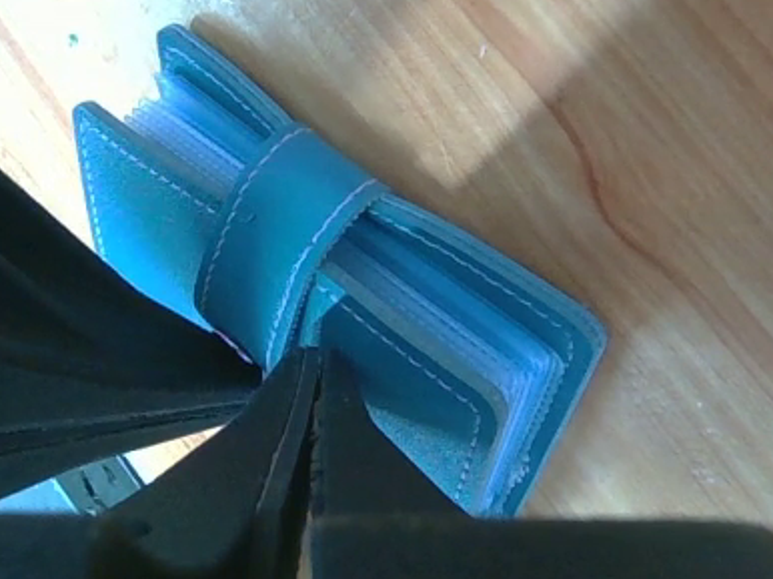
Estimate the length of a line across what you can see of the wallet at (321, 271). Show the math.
True span: about 10.8 cm
Endpoints: (84, 104), (558, 437)
Span in the image = sqrt((558 - 84)^2 + (437 - 104)^2) = 579 px
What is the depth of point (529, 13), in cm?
11.5
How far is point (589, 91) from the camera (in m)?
0.11
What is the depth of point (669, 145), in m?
0.11
